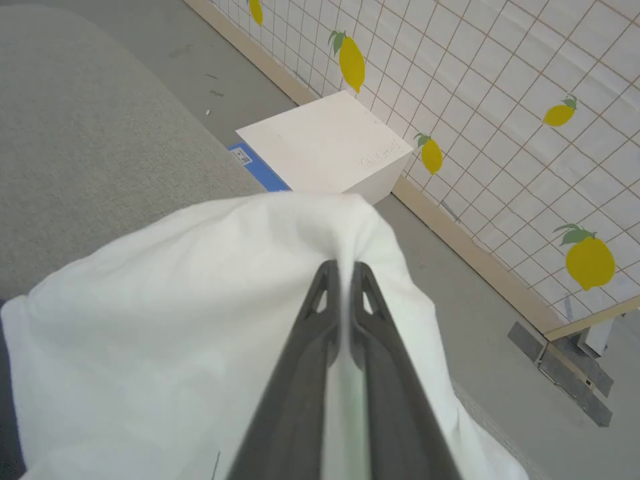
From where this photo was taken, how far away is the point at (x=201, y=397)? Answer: It's 13.9cm away.
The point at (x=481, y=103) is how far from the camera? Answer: Estimated at 53.1cm.
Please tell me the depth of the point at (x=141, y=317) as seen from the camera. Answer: Maybe 13.4cm.
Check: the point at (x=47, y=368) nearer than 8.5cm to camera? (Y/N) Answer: N
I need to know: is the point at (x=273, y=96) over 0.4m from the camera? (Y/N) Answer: Y
